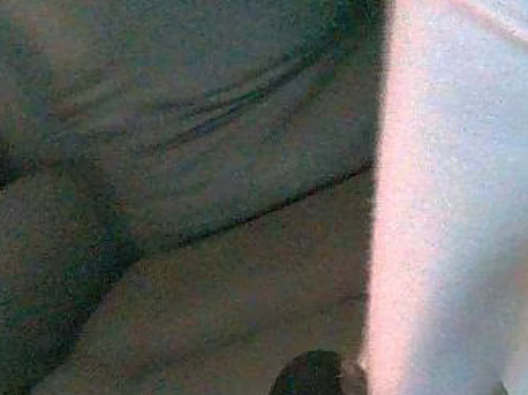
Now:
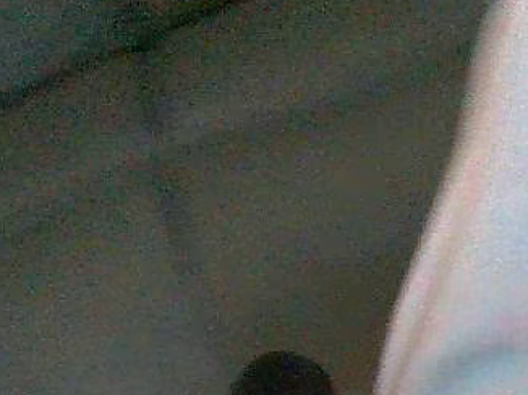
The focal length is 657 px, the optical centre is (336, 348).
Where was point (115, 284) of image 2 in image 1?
hidden
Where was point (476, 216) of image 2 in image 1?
moved
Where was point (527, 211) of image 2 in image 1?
moved
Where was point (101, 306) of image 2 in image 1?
hidden
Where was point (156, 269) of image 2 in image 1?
hidden
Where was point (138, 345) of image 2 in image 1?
out of view
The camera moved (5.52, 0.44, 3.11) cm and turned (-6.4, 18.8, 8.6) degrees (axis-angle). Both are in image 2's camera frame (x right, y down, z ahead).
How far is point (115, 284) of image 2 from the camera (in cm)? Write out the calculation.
Match in image 1: hidden, so can't triangulate
Depth by eye ≈ 48.0 cm
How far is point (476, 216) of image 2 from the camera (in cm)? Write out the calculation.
Match in image 1: it moved, so can't triangulate
Depth by eye ≈ 7.0 cm
